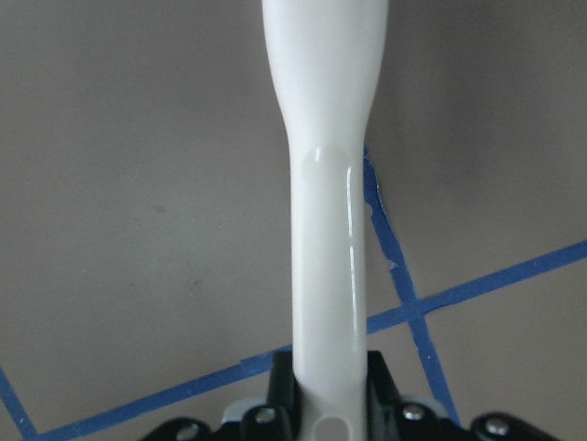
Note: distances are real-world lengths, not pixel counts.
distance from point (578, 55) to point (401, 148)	9.7 cm
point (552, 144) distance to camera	21.9 cm
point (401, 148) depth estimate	21.9 cm
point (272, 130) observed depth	21.9 cm
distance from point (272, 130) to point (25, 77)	12.5 cm
